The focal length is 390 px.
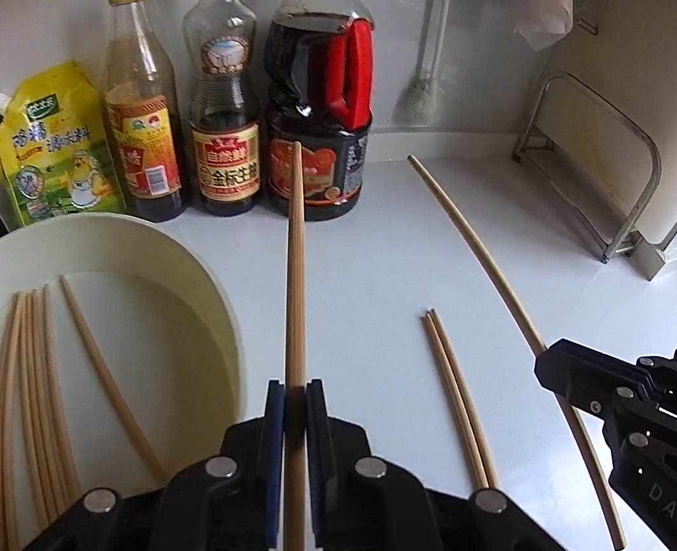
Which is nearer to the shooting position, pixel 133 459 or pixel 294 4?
pixel 133 459

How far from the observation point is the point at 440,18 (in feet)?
1.158

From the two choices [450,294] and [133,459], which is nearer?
[133,459]

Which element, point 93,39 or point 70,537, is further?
point 93,39

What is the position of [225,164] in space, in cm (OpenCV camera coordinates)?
(-10.0, -10.2, 33.3)

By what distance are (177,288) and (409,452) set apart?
0.210 meters

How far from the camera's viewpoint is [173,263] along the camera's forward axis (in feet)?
0.859

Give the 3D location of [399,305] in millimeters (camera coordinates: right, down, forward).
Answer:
(53, 26, 336)

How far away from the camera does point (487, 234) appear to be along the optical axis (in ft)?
1.364

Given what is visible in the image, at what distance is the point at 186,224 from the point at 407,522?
369 mm

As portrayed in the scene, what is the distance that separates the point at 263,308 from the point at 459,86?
367 mm

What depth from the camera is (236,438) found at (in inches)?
3.49

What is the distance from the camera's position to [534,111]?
473 mm

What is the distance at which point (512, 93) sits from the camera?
1.527ft

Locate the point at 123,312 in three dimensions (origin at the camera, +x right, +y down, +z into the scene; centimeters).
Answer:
(-16.5, 2.8, 26.7)

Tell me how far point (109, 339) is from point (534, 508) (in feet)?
1.136

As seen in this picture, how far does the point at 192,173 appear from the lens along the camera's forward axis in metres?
0.370

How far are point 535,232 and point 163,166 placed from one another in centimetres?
42.0

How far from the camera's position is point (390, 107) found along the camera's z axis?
0.440m

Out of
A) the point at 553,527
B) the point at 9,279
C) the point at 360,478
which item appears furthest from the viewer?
the point at 9,279

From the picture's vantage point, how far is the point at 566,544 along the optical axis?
0.207 metres

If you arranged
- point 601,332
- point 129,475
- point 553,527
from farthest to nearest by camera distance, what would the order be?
point 601,332 > point 553,527 > point 129,475

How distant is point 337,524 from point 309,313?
0.843 feet
